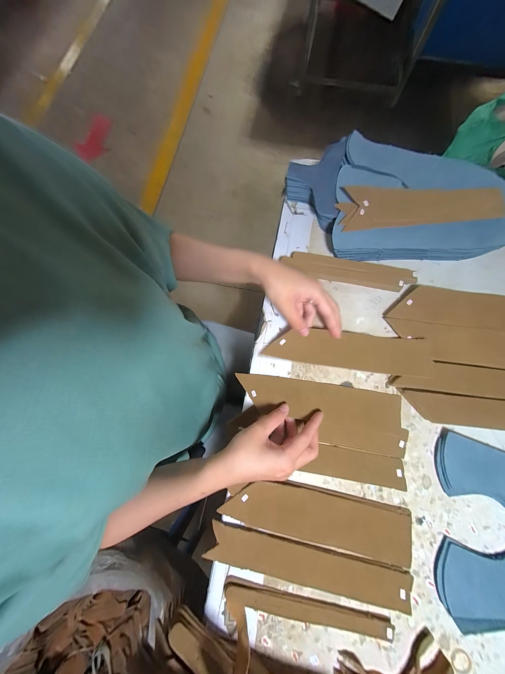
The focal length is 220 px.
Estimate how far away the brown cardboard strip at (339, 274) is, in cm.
34.7
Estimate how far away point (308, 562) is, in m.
0.257
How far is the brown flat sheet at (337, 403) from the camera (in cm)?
30.1
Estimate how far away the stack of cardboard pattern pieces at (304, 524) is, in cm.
27.1
